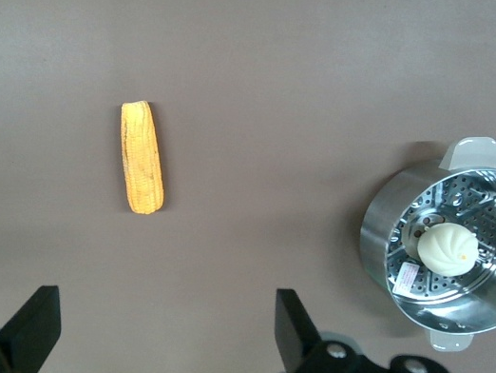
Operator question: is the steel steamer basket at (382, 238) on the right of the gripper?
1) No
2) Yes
2)
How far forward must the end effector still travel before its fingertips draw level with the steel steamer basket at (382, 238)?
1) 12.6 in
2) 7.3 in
1)
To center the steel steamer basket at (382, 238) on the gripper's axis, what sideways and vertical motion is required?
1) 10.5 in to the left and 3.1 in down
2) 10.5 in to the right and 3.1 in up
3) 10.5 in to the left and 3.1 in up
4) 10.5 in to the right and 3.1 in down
4)
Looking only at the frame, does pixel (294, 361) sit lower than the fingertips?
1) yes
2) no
1)
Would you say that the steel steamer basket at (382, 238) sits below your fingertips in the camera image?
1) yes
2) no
2)
